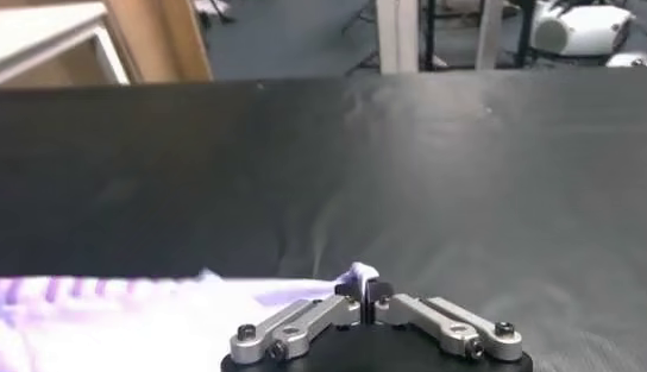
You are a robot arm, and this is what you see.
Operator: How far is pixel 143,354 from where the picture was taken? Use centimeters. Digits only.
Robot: 22.7
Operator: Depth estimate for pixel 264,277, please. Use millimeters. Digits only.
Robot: 275
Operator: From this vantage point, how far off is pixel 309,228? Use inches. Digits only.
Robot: 12.1
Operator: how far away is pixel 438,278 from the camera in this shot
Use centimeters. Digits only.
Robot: 25.4
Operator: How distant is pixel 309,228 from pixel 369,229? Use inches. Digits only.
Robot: 1.8
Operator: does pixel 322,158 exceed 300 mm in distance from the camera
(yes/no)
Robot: Yes
